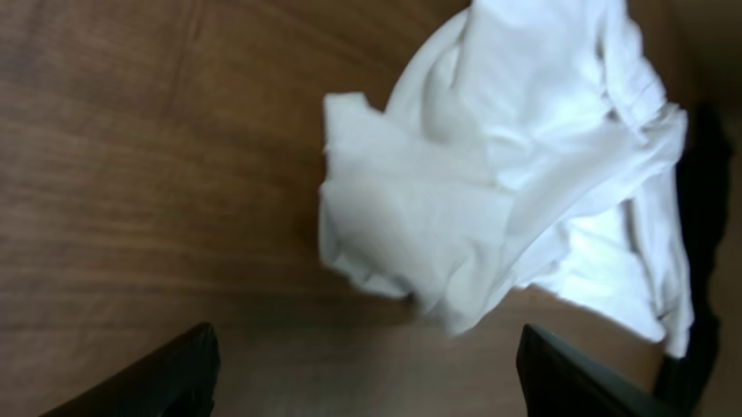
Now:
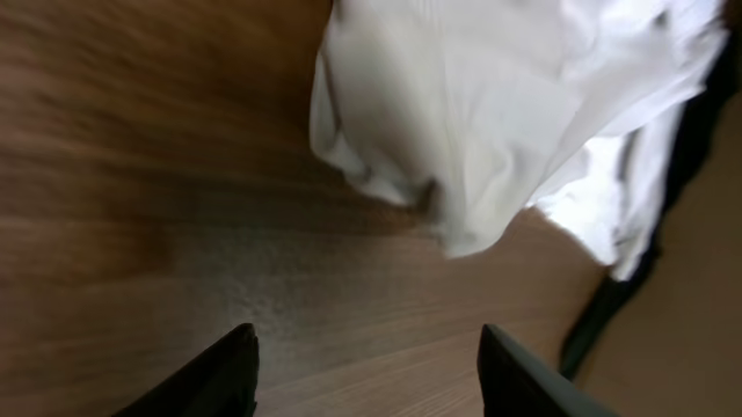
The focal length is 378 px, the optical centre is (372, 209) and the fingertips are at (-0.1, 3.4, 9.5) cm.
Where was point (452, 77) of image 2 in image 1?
[406, 202]
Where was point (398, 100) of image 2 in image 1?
[371, 222]
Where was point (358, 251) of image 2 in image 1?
[372, 341]
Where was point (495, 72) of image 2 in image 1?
[437, 193]
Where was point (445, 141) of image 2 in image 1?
[410, 246]
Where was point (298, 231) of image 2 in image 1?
[318, 327]
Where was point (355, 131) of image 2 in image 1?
[348, 246]
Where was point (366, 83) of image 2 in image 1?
[349, 215]
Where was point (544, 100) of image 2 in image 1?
[484, 202]
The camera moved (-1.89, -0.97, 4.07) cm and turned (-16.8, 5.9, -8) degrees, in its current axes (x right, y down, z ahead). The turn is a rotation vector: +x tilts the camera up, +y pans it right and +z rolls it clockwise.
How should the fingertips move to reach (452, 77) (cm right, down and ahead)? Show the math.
In image 1: (406, 202)
Lens distortion: small
With the camera's turn undone = (406, 202) rotated by (16.8, -5.9, 8) degrees = (376, 90)
Shift in x = 376 - 452 = -76 px
Pixels from centre = 376 - 372 = 4 px
Depth = (focal length × move right - pixels from centre × move ahead) / shift = (378 × (-1.89) - 4 × 4.07) / (-76) = (-714.42 - 16.28) / (-76) = -730.7 / (-76) = 9.6 cm
Right of the camera = (x - centre x) × depth / focal length = (452 - 372) × 9.6 / 378 = 2.0 cm
Down from the camera = (y - centre y) × depth / focal length = (77 - 209) × 9.6 / 378 = -3.4 cm
Offset = (right, down, depth) - fingertips = (2.0, -3.4, 9.6) - (-0.1, 3.4, 9.5) = (2.1, -6.8, 0.1) cm
If I closed now, would that point be between the fingertips? no
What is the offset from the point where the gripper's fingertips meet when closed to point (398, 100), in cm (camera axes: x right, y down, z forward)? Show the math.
In image 1: (371, 222)
Lens distortion: small
With the camera's turn undone = (371, 222) rotated by (16.8, -5.9, 8) degrees = (337, 106)
Shift in x = 337 - 398 = -61 px
Pixels from centre = 337 - 372 = -35 px
Depth = (focal length × move right - pixels from centre × move ahead) / shift = (378 × (-1.89) - (-35) × 4.07) / (-61) = (-714.42 - (-142.45)) / (-61) = -571.97 / (-61) = 9.4 cm
Right of the camera = (x - centre x) × depth / focal length = (398 - 372) × 9.4 / 378 = 0.6 cm
Down from the camera = (y - centre y) × depth / focal length = (100 - 209) × 9.4 / 378 = -2.7 cm
Offset = (right, down, depth) - fingertips = (0.6, -2.7, 9.4) - (-0.1, 3.4, 9.5) = (0.7, -6.1, -0.1) cm
If I closed now, would that point be between the fingertips? no
